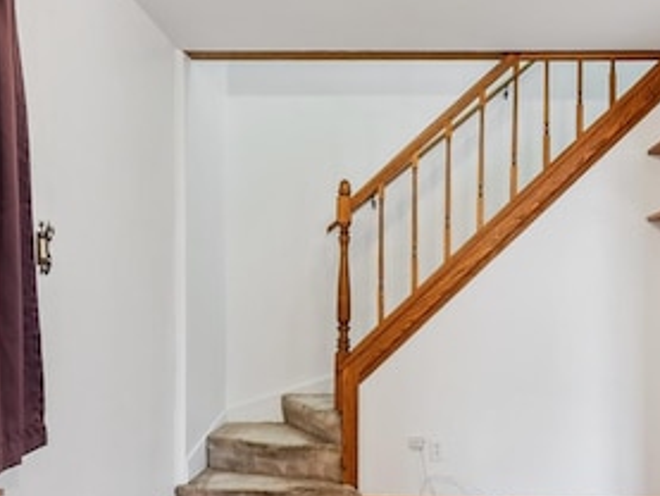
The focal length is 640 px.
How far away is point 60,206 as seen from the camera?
235cm

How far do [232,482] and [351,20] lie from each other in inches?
93.9

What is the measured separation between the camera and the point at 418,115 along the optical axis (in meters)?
4.28

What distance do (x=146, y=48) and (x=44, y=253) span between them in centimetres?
134

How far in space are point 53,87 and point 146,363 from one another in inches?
49.1

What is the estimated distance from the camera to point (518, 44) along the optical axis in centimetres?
333

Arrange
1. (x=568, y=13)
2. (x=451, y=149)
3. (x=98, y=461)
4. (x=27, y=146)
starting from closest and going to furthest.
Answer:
1. (x=27, y=146)
2. (x=98, y=461)
3. (x=568, y=13)
4. (x=451, y=149)

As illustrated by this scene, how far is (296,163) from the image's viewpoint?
431cm

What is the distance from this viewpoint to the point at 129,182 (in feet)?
9.57

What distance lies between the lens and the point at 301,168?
14.1 ft

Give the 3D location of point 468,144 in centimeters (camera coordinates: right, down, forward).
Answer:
(90, -64, 413)

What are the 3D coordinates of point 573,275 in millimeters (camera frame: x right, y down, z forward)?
(1323, 157, 3363)

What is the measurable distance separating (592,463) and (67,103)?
2.97 metres

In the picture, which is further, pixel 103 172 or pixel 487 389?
pixel 487 389

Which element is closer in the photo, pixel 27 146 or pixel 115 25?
pixel 27 146

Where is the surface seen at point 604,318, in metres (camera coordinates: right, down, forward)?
(1.49, 0.39, 3.32)

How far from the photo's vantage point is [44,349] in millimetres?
2180

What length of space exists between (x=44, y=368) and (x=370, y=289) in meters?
2.35

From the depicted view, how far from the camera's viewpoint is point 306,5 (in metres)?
2.97

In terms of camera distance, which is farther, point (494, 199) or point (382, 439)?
point (494, 199)

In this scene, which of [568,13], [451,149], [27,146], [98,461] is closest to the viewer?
[27,146]

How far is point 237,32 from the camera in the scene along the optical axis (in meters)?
3.31

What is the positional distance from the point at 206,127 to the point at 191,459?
1.91 metres
